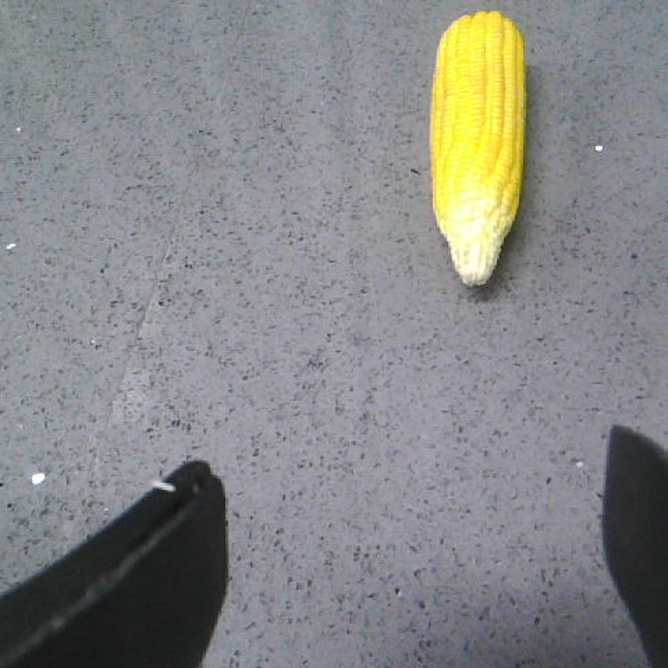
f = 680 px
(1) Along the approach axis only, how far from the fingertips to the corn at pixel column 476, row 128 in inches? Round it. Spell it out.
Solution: Ten inches.
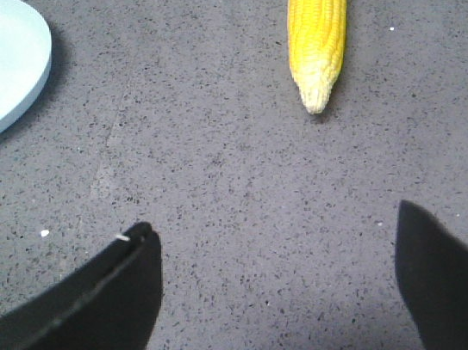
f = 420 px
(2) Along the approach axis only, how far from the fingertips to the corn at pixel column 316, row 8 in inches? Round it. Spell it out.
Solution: Ten inches.
